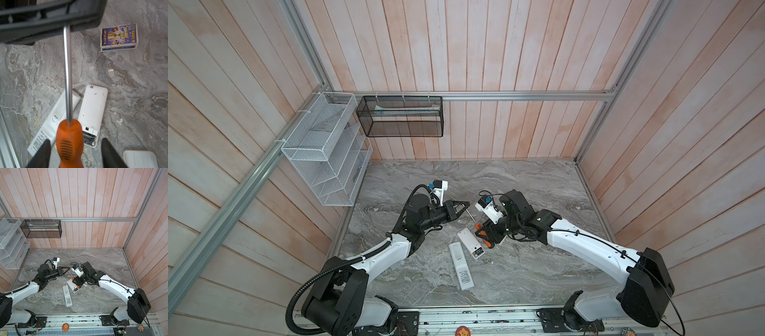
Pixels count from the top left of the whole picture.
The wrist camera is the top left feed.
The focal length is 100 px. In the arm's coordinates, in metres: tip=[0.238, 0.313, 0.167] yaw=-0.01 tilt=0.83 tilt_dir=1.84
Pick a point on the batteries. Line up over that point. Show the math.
Batteries: at (88, 139)
Spot straight below the gripper: (73, 144)
Gap right in the picture ≈ -0.010 m (measured parallel to the ground, though from here the point appears right of the landing spot)
Gap up in the picture ≈ -0.015 m (measured parallel to the ground, though from here the point appears above the landing spot)
Picture right, in the arm's axes = (cos(yaw), sin(yaw)) = (cos(-0.01), sin(-0.01)) = (1.000, -0.010)
Picture up, in the arm's axes = (-sin(yaw), cos(yaw)) = (0.010, 1.000)
Move = gap right × picture right + gap up × picture up = -0.010 × (1.000, -0.010) + (-0.015) × (0.010, 1.000) = (-0.010, -0.015) m
Target = tip + move = (0.238, 0.313) + (-0.010, -0.015) = (0.228, 0.298) m
Distance to move = √((-0.010)² + (-0.015)²) = 0.018 m
Lined up already (within 0.02 m)? 0.018 < 0.02, so yes
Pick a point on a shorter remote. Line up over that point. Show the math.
Shorter remote: at (93, 106)
Spot straight below the gripper: (73, 144)
Gap right in the picture ≈ 0.007 m
Gap up in the picture ≈ 0.052 m
Picture right, in the arm's axes = (cos(yaw), sin(yaw)) = (cos(-0.01), sin(-0.01)) = (1.000, -0.010)
Picture up, in the arm's axes = (-sin(yaw), cos(yaw)) = (0.010, 1.000)
Move = gap right × picture right + gap up × picture up = 0.007 × (1.000, -0.010) + 0.052 × (0.010, 1.000) = (0.008, 0.052) m
Target = tip + move = (0.238, 0.313) + (0.008, 0.052) = (0.246, 0.365) m
Distance to move = √(0.008² + 0.052²) = 0.053 m
Lined up already (within 0.02 m)? 0.053 ≥ 0.02, so no
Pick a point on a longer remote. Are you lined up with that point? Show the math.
Longer remote: at (53, 117)
Spot straight below the gripper: (73, 144)
Gap right in the picture ≈ -0.092 m
Gap up in the picture ≈ 0.032 m
Picture right, in the arm's axes = (cos(yaw), sin(yaw)) = (cos(-0.01), sin(-0.01)) = (1.000, -0.010)
Picture up, in the arm's axes = (-sin(yaw), cos(yaw)) = (0.010, 1.000)
Move = gap right × picture right + gap up × picture up = -0.092 × (1.000, -0.010) + 0.032 × (0.010, 1.000) = (-0.092, 0.033) m
Target = tip + move = (0.238, 0.313) + (-0.092, 0.033) = (0.146, 0.346) m
Distance to move = √((-0.092)² + 0.033²) = 0.098 m
Lined up (within 0.02 m)? 0.098 ≥ 0.02, so no
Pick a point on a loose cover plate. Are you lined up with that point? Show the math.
Loose cover plate: at (141, 161)
Spot straight below the gripper: (73, 144)
Gap right in the picture ≈ 0.092 m
Gap up in the picture ≈ -0.050 m
Picture right, in the arm's axes = (cos(yaw), sin(yaw)) = (cos(-0.01), sin(-0.01)) = (1.000, -0.010)
Picture up, in the arm's axes = (-sin(yaw), cos(yaw)) = (0.010, 1.000)
Move = gap right × picture right + gap up × picture up = 0.092 × (1.000, -0.010) + (-0.050) × (0.010, 1.000) = (0.091, -0.051) m
Target = tip + move = (0.238, 0.313) + (0.091, -0.051) = (0.329, 0.262) m
Distance to move = √(0.091² + (-0.051)²) = 0.104 m
Lined up (within 0.02 m)? 0.104 ≥ 0.02, so no
